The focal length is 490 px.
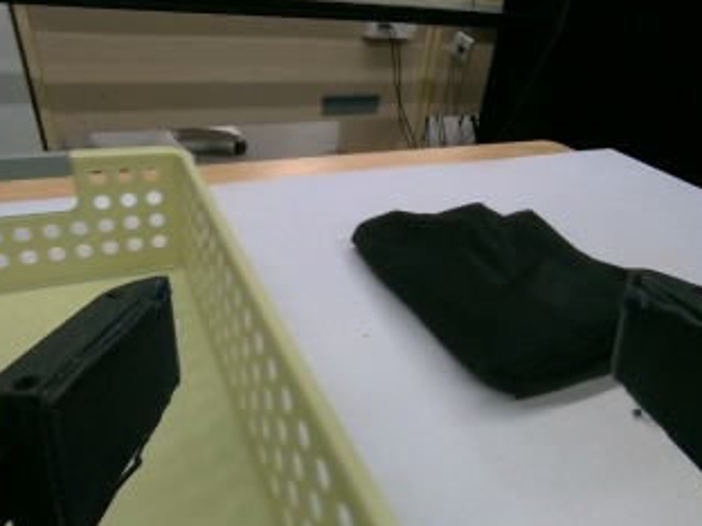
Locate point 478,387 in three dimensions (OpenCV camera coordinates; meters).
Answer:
(0.071, 0.070, 0.273)

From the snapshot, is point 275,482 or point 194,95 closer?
point 275,482

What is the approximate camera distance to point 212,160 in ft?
6.482

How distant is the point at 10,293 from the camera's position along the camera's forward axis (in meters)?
0.291

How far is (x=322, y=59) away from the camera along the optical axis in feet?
4.962

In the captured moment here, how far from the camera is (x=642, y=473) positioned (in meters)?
0.236

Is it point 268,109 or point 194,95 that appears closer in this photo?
point 194,95

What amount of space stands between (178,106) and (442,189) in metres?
1.127

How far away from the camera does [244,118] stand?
1.497m

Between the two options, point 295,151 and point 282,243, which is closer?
point 282,243

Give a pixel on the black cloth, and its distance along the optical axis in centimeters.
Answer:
(496, 284), 30.5 centimeters

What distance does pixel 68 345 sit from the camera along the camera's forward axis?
0.068 m

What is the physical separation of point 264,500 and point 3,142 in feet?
4.471

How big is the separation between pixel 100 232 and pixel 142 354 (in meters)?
0.253

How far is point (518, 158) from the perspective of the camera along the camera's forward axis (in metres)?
0.611

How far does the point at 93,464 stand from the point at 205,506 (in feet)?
0.494

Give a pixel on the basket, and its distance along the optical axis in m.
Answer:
[239, 322], 0.209 m

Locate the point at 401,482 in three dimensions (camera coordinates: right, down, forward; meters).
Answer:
(0.023, 0.098, 0.218)

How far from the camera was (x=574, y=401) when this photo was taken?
0.272 m
